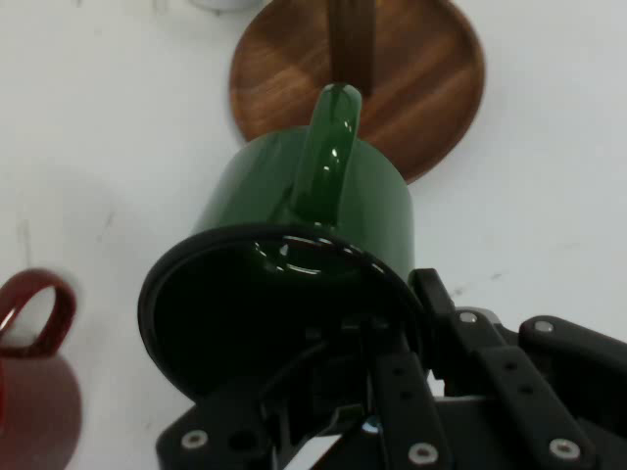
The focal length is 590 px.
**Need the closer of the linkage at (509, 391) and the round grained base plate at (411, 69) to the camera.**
linkage

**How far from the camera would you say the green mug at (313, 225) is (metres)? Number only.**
0.152

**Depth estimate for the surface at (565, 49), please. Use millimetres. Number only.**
350

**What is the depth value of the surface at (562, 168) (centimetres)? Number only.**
32.3

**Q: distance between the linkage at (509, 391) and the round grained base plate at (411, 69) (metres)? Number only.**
0.263

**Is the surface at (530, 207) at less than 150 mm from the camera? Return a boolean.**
false

